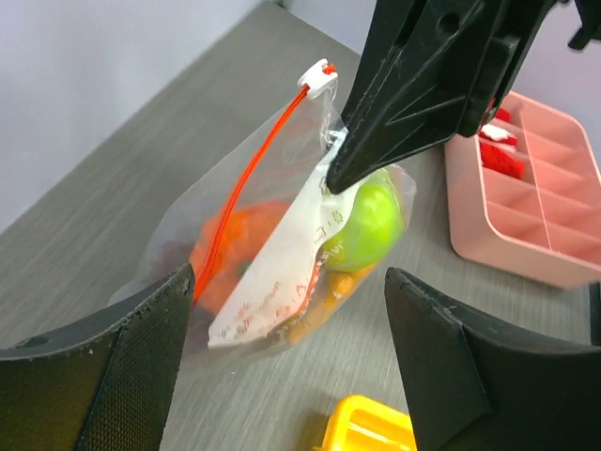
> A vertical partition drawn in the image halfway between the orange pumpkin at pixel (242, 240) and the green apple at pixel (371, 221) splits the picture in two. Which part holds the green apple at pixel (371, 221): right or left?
right
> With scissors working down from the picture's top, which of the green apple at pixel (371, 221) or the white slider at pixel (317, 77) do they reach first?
the white slider
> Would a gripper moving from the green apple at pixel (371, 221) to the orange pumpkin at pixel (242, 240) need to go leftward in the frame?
yes
